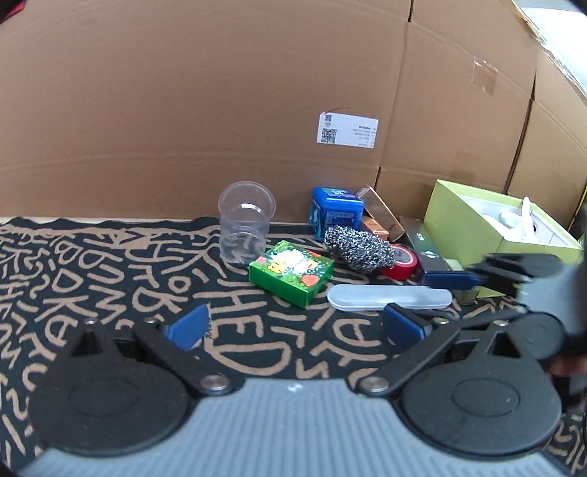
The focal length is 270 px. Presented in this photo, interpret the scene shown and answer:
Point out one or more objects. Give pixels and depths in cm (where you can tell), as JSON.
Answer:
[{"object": "steel wool scourer", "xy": [358, 250], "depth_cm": 27.6}, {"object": "lime green open box", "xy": [488, 228], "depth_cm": 25.3}, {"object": "dark flat box", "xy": [427, 246], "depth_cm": 32.5}, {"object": "blue box", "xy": [336, 214], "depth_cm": 32.3}, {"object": "clear plastic cup", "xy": [246, 222]}, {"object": "green printed box", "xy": [291, 270], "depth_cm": 24.8}]

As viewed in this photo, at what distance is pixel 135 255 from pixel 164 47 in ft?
0.77

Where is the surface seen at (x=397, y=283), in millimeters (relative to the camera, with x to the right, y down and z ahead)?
(114, 50, 287)

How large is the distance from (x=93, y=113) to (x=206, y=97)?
0.485ft

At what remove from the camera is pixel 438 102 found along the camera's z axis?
31.9 cm

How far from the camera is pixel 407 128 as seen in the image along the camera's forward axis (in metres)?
0.34

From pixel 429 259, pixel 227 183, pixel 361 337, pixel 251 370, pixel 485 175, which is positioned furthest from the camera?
pixel 485 175

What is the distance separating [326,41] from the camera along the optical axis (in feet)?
0.83

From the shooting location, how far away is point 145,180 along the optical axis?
0.30 metres

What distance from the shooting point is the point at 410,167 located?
14.57 inches

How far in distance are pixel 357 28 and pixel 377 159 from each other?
0.18 m

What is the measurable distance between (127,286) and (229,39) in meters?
0.28

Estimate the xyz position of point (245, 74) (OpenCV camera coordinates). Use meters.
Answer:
(-0.055, -0.184, 0.263)

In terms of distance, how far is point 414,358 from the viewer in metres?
0.07

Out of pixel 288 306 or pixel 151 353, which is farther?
pixel 288 306

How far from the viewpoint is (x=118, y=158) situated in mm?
278

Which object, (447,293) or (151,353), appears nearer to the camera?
(151,353)

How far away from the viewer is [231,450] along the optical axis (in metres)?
0.04
